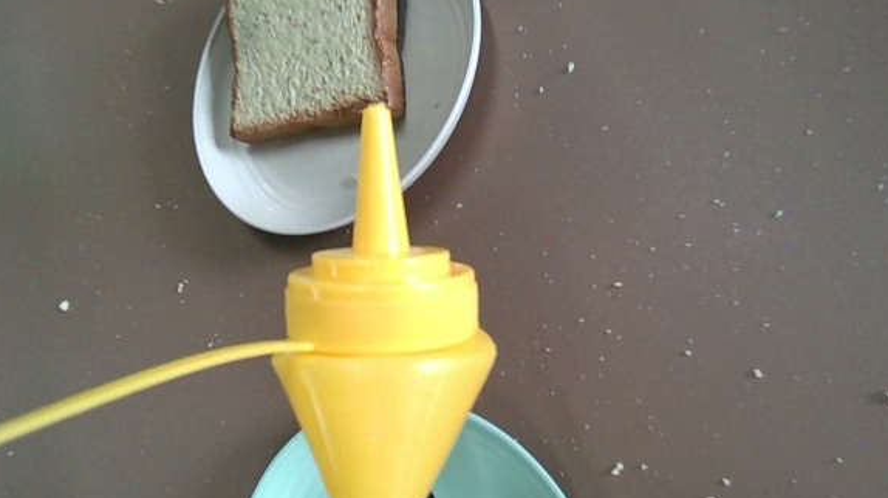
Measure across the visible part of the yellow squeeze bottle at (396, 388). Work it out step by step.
Real span ≈ 3.9 cm
Endpoints: (297, 416), (492, 361)
Apparent span = sqrt((492 - 297)^2 + (416 - 361)^2) = 203 px
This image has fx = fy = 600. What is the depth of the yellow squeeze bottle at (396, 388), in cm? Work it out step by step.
Depth = focal length * real span / apparent span = 600 * 3.9 / 203 = 11.5 cm
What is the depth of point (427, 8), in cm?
33.3
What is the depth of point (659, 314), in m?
0.27
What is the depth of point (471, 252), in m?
0.31
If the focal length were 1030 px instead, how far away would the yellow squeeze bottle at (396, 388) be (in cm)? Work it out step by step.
Depth = focal length * real span / apparent span = 1030 * 3.9 / 203 = 19.8 cm
